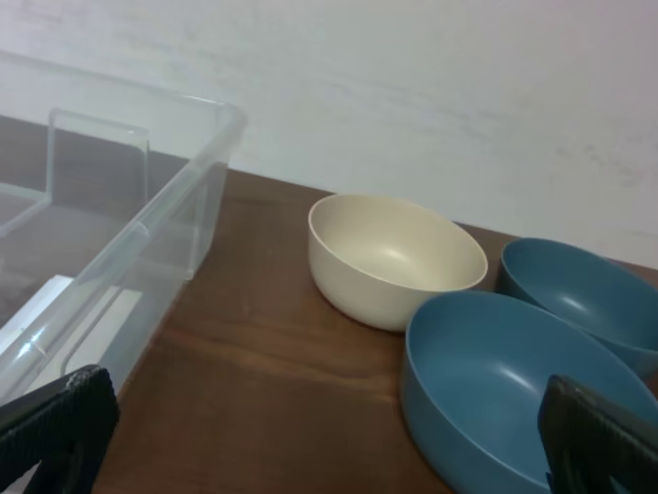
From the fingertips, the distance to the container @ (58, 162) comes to forty-two centimetres.
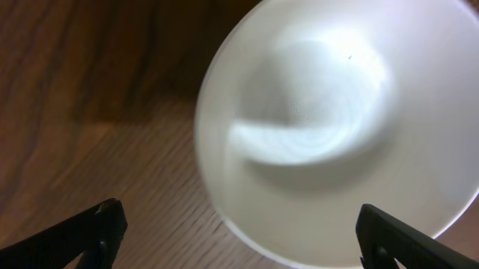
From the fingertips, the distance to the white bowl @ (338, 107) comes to nine centimetres.
